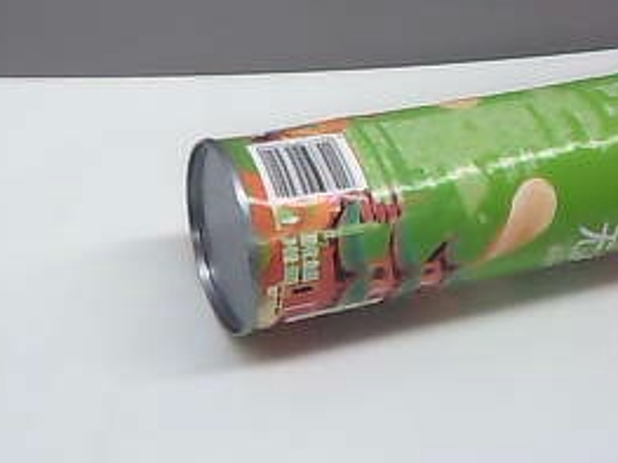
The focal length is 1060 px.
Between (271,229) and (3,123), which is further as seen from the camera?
(3,123)

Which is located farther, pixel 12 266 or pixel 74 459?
pixel 12 266

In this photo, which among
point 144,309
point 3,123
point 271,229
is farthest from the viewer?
point 3,123

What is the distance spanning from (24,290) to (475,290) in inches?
6.48

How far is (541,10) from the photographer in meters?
0.92

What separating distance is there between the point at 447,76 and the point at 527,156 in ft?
0.51

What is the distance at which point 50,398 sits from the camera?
34.1cm

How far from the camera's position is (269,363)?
0.36m

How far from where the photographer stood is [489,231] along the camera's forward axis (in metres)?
0.36

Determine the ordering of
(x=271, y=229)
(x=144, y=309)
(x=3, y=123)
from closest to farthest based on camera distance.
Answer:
(x=271, y=229), (x=144, y=309), (x=3, y=123)

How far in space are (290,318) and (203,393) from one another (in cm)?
3.8

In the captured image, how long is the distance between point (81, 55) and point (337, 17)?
0.694 ft

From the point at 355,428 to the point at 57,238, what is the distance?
13.2 centimetres

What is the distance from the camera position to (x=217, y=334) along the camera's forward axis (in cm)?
37.0

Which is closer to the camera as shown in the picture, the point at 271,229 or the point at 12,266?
the point at 271,229

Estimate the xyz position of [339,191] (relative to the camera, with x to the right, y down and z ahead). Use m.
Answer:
(0.009, -0.012, 0.333)

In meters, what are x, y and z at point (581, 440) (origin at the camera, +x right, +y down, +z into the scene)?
(0.087, 0.067, 0.358)

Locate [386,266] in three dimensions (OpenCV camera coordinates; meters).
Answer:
(0.025, 0.011, 0.346)

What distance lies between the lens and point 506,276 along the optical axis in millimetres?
408

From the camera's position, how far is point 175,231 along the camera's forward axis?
405 millimetres

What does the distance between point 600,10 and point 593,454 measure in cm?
66.4

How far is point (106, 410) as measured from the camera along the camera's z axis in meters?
0.34

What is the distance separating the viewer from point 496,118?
364mm
